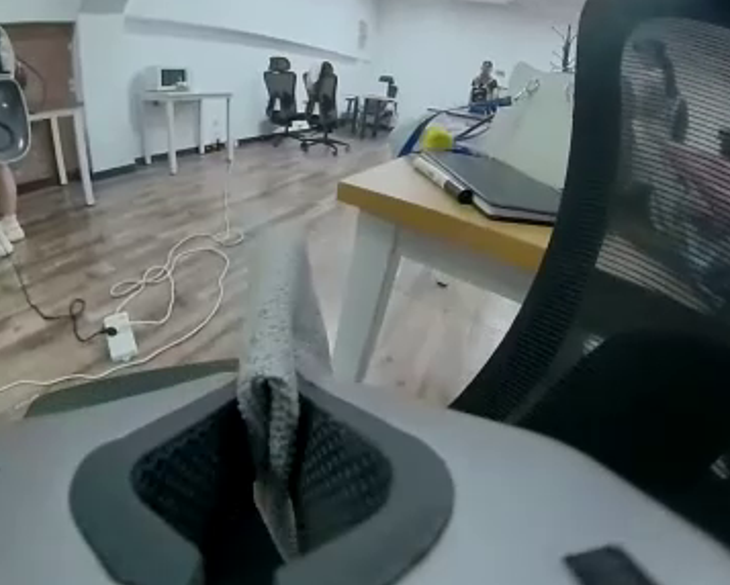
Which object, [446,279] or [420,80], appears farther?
[420,80]

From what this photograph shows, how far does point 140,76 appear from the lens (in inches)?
71.14

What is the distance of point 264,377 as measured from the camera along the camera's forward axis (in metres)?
0.090

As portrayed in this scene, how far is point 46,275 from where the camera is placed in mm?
972

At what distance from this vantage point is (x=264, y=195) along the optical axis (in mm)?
2187

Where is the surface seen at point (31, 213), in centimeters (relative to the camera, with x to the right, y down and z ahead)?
(-223.8, -42.1, 127.6)

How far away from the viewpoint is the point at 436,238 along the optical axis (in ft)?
1.035

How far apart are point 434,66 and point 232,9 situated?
3653 millimetres

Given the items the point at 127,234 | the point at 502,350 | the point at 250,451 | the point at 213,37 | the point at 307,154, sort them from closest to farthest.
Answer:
the point at 250,451, the point at 502,350, the point at 127,234, the point at 213,37, the point at 307,154

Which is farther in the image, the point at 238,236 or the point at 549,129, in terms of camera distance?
the point at 238,236

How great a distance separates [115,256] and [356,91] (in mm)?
5420

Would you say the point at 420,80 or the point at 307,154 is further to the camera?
the point at 420,80

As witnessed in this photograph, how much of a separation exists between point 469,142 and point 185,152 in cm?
327.3

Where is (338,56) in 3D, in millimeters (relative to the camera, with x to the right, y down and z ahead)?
(-234, -3808, 4136)

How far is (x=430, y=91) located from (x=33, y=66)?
5.591 meters

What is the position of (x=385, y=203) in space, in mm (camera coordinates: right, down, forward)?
(23, -90, 314)

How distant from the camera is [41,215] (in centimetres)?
129.3

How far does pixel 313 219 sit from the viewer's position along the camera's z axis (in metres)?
1.974

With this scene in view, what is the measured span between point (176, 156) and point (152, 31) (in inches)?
52.31

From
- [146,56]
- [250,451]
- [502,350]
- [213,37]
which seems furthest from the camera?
[213,37]

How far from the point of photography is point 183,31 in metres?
1.910

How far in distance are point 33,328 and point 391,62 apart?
6.187 m

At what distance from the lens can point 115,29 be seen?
4.467 feet
